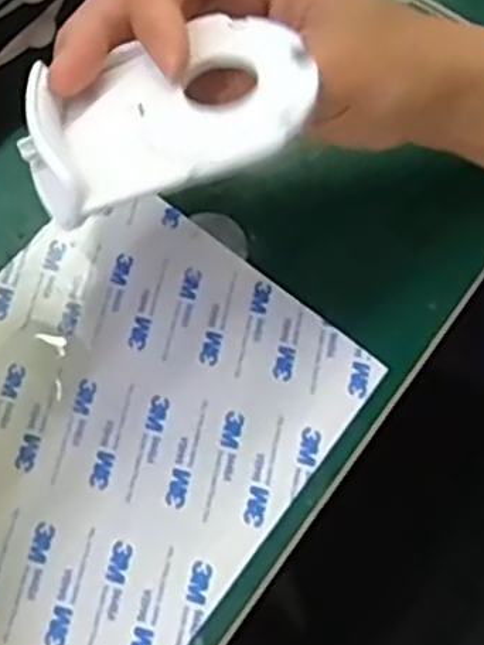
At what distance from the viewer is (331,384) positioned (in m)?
0.335

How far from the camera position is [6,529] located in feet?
1.021

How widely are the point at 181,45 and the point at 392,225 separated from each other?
0.465 feet

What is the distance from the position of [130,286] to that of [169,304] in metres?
0.016

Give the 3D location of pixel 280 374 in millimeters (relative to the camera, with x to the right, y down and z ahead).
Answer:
(13, 17, 334)

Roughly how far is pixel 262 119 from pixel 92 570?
16.7cm

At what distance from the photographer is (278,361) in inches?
13.19

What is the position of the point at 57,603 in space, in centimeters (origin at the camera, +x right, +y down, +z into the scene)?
(-6.2, 9.1, 30.6)

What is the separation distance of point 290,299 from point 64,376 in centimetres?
9.0

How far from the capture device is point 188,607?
0.310m

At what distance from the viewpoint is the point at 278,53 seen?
0.795 ft

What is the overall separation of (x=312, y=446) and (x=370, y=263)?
73 mm

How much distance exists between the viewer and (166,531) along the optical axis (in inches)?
12.45

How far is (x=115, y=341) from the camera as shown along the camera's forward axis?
0.333m

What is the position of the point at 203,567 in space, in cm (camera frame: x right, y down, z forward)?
(-1.4, 8.0, 31.4)

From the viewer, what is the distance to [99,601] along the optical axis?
1.008 ft

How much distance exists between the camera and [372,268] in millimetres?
349

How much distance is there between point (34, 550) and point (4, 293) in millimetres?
93
